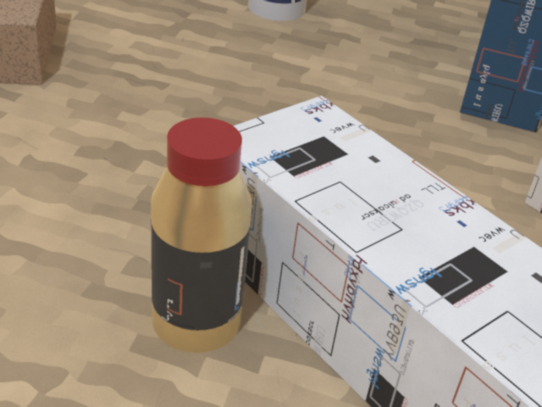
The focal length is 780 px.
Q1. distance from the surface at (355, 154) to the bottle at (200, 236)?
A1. 10 centimetres

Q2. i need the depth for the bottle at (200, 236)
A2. 32 centimetres

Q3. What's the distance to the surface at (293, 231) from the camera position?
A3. 35 centimetres

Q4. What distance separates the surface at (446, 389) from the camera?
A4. 30 centimetres

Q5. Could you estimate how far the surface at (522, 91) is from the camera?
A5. 53 centimetres

